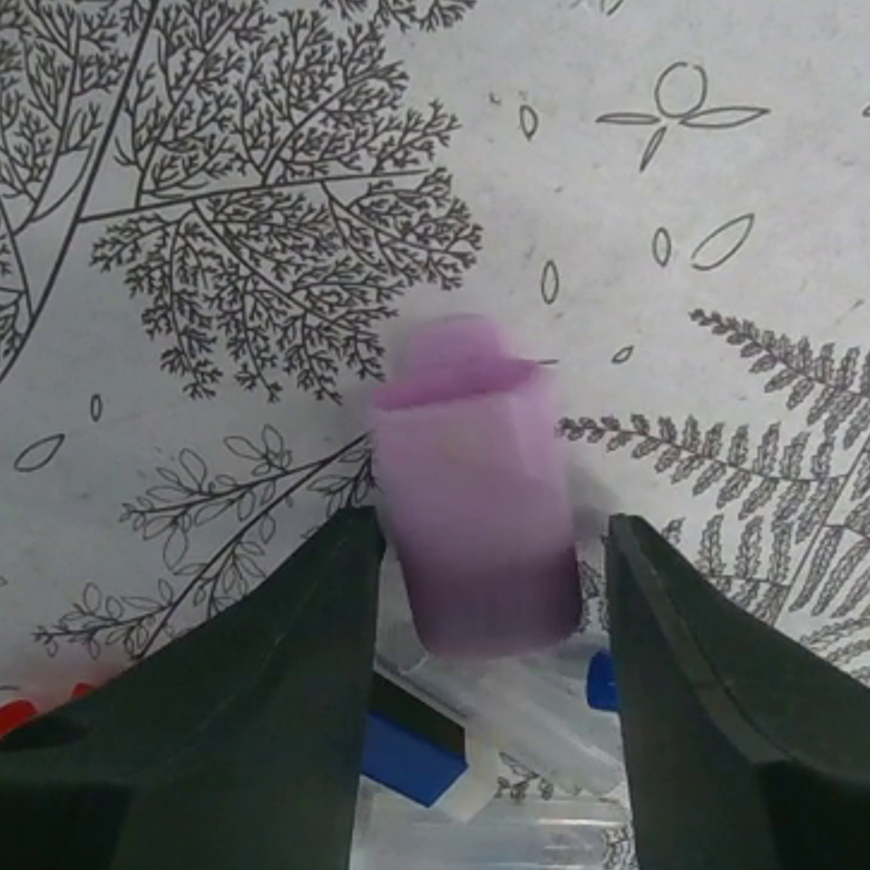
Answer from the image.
Can u tell how long the pink cap is
Round it. Answer: About 5 centimetres.
The pink cap less wide than 1.3 centimetres? (yes/no) Answer: No.
Estimate how far from the lens the pink cap is. Round it. Answer: About 14 centimetres.
